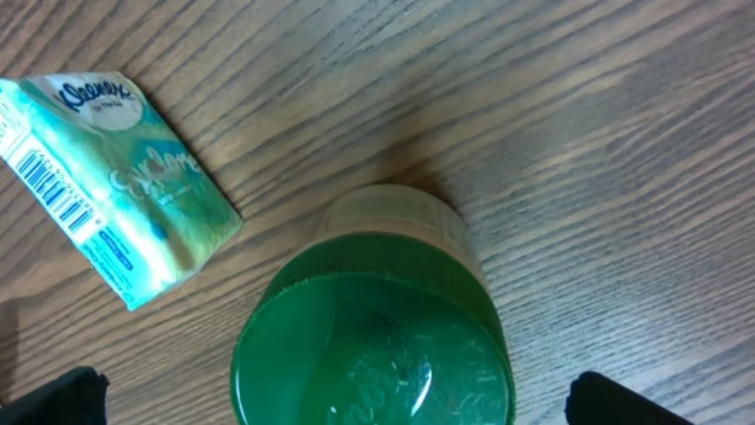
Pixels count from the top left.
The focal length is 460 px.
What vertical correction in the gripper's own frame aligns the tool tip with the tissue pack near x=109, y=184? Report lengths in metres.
0.025 m up
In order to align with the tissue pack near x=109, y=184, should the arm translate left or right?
Left
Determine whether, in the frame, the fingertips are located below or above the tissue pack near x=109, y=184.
Below
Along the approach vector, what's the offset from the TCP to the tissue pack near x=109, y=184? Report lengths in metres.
Roughly 0.056 m
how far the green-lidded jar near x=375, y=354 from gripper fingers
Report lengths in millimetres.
Roughly 10 mm
